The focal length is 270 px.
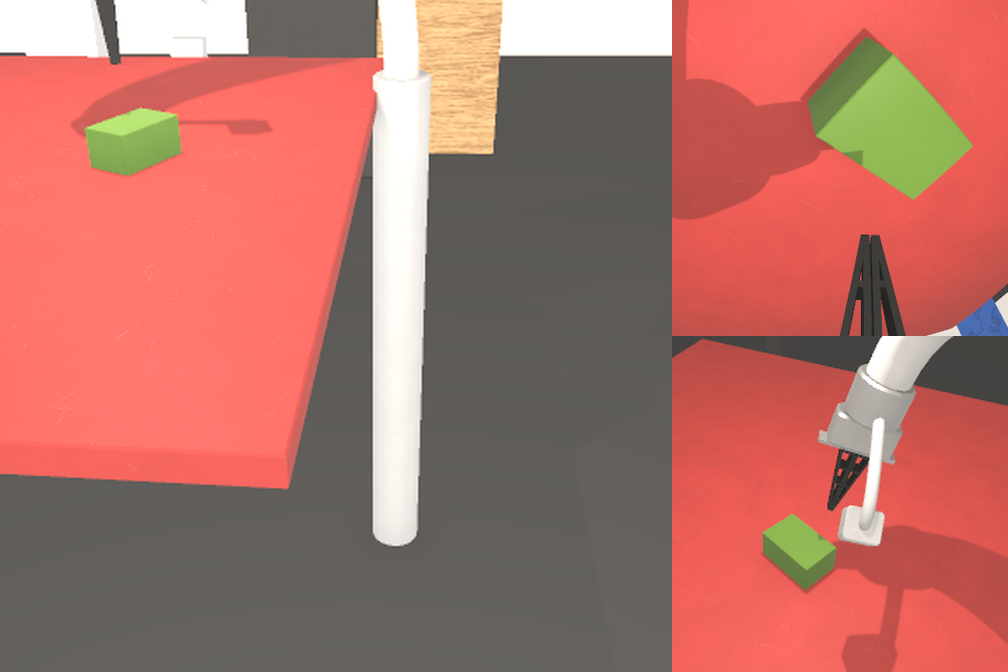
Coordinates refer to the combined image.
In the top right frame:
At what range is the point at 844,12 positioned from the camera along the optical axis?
15.5 centimetres

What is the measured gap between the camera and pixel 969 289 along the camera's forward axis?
0.530 meters

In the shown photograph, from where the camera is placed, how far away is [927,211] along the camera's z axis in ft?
0.981

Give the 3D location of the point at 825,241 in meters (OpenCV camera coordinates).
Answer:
(-0.017, 0.082, 0.294)

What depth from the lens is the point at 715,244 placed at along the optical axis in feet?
0.865

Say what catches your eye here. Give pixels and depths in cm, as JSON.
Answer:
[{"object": "box", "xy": [886, 121], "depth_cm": 15.4}]

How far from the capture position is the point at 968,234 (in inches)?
14.12

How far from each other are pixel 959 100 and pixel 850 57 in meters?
0.107

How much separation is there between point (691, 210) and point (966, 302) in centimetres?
68.2

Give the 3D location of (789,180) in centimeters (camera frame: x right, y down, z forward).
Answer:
(-4.4, 1.0, 23.0)

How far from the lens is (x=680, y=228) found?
0.788 ft

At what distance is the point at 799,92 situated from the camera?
0.184m

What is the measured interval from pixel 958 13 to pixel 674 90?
0.700ft

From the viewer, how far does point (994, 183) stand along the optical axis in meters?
0.298

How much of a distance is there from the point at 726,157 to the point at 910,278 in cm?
34.4
